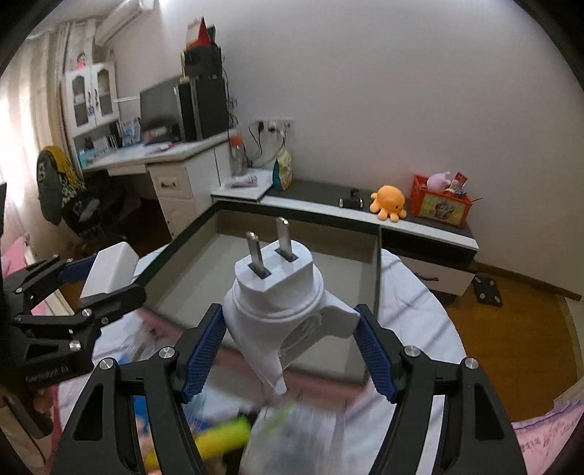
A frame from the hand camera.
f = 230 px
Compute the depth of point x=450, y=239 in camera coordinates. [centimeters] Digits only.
85.9
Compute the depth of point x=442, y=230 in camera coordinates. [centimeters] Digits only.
91.6
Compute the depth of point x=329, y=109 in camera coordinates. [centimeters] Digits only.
104.0
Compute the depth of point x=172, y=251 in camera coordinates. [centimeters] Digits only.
28.9
